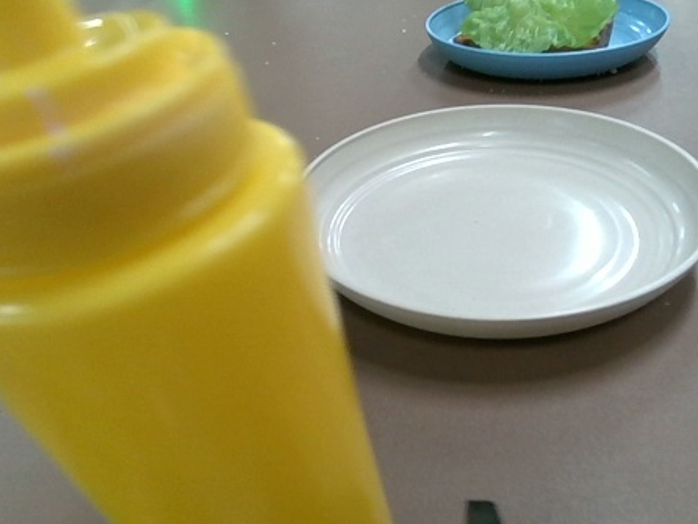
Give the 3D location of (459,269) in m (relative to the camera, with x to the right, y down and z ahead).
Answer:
(0.050, 0.004, 0.270)

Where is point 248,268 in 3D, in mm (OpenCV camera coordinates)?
(-12, 1, 73)

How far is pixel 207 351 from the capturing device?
7.1 centimetres

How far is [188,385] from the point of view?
7.2cm

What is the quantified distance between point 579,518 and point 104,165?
0.167 m

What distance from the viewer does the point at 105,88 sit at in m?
0.069

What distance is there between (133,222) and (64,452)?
3.4 centimetres

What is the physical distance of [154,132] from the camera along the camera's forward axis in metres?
0.069

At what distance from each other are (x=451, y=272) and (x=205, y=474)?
0.200 metres

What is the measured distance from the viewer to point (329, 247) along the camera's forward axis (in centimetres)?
28.2

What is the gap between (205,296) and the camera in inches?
2.74

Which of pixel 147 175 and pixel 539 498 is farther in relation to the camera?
pixel 539 498

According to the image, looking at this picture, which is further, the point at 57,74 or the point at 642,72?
the point at 642,72

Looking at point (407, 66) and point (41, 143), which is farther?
point (407, 66)

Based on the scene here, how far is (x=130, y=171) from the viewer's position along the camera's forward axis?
6.7 cm

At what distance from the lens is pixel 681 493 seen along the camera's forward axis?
0.173 metres

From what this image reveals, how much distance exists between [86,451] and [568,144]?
317 mm
